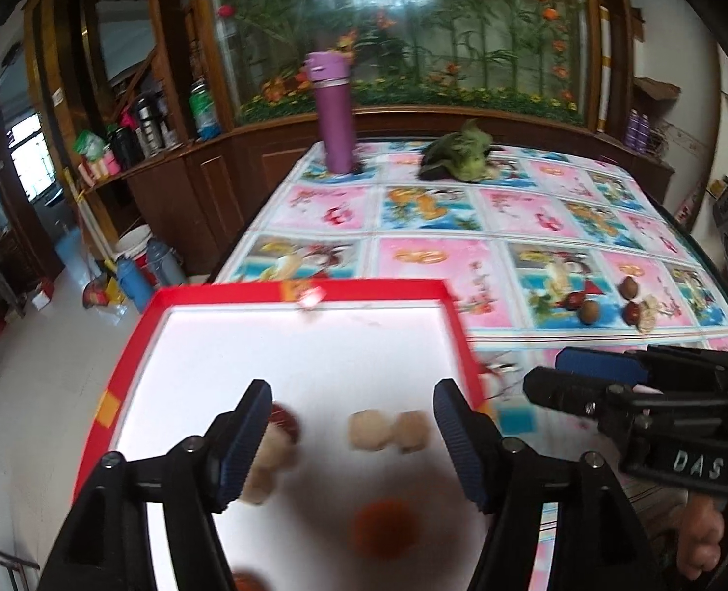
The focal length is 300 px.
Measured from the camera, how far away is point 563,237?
31.4cm

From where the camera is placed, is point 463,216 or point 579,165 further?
point 579,165

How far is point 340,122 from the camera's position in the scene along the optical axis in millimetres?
424

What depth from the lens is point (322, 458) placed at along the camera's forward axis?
153 millimetres

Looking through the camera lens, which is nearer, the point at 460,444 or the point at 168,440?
the point at 460,444

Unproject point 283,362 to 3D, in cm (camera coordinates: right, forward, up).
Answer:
(-5.6, 20.5, -4.7)

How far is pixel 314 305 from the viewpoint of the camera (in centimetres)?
24.0

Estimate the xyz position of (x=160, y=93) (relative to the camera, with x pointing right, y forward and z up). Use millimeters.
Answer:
(-1078, 1075, 1116)

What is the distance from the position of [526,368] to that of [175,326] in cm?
29.2

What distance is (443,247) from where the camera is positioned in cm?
30.8

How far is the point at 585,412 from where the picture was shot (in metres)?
0.098

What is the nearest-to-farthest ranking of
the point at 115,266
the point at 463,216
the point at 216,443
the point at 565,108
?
the point at 216,443 → the point at 463,216 → the point at 565,108 → the point at 115,266

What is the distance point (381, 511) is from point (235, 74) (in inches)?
60.00

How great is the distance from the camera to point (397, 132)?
3.660 feet

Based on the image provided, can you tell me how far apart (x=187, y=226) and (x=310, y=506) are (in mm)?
1523

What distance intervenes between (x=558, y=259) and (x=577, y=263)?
2.6cm

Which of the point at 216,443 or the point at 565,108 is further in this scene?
the point at 565,108

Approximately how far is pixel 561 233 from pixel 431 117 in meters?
0.981

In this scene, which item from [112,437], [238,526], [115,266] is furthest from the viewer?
[115,266]

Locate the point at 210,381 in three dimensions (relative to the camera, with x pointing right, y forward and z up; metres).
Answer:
(-0.110, 0.191, -0.061)

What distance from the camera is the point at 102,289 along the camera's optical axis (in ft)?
4.685

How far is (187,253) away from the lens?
141.6 cm

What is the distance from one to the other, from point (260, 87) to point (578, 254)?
4.482 ft
